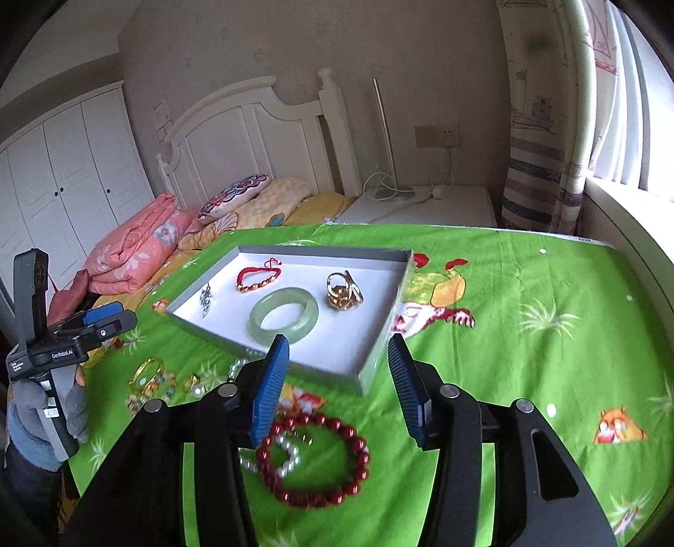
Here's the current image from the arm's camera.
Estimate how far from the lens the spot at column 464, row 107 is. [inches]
28.3
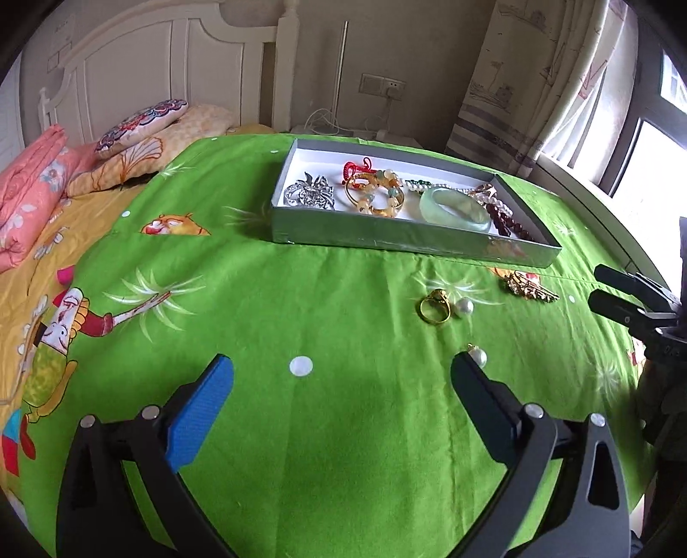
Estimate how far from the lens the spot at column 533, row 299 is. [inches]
7.7
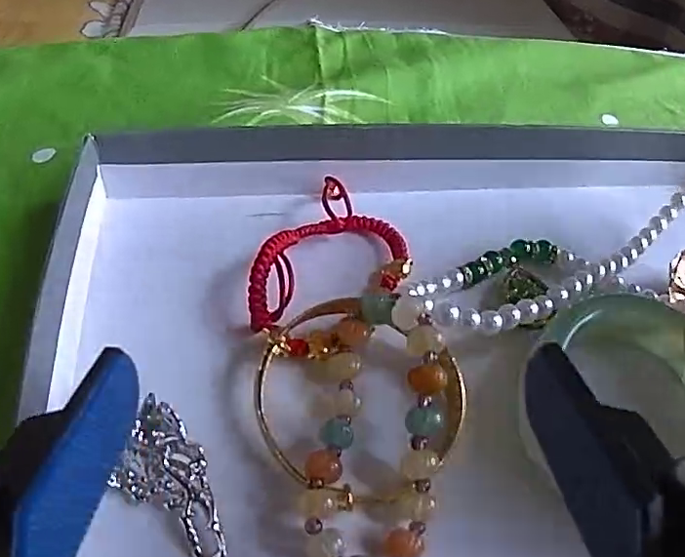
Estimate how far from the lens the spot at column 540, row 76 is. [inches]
11.9
